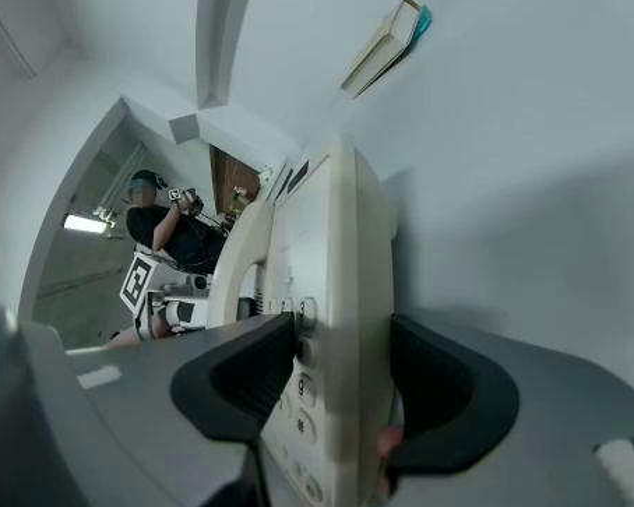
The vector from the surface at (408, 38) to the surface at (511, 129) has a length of 33.4 centimetres.
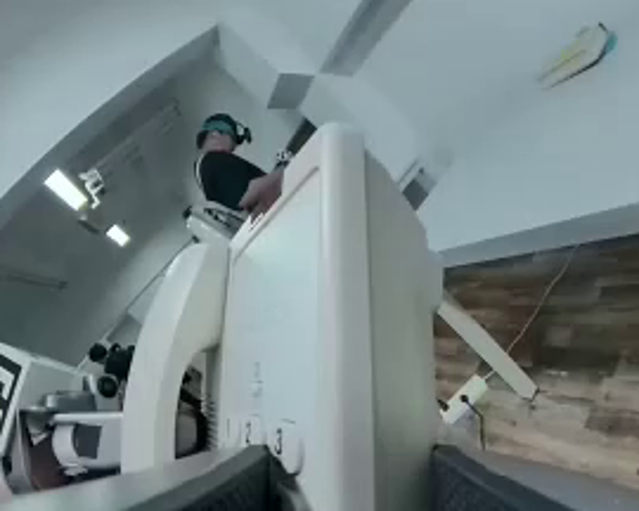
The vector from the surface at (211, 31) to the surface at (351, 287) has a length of 248.8 centimetres.
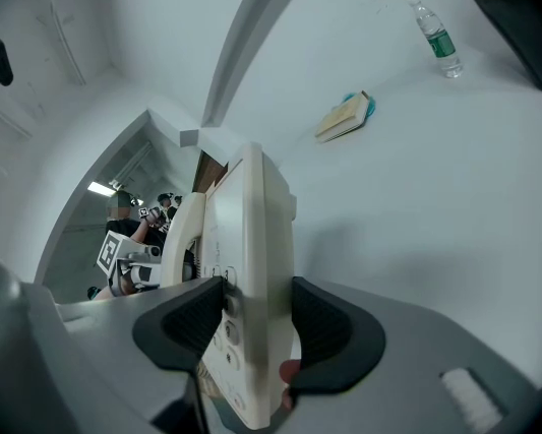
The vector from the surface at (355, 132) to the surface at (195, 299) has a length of 60.5 centimetres.
